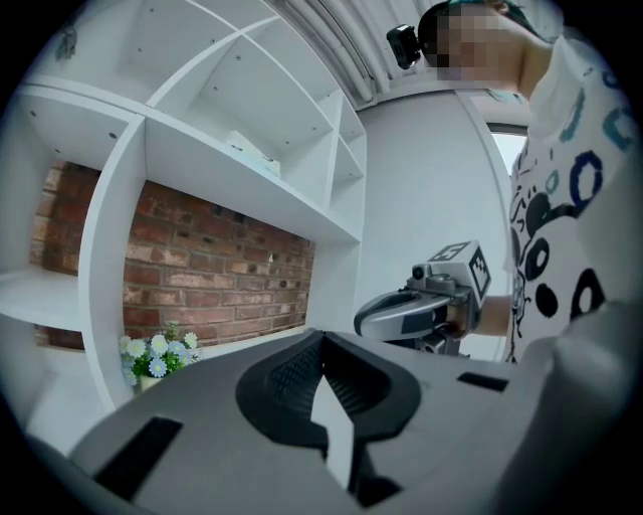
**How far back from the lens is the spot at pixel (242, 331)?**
20.5 inches.

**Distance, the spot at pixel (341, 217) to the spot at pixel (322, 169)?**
11.9 inches.

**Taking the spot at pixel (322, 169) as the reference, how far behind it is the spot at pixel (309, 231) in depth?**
6.4 inches.

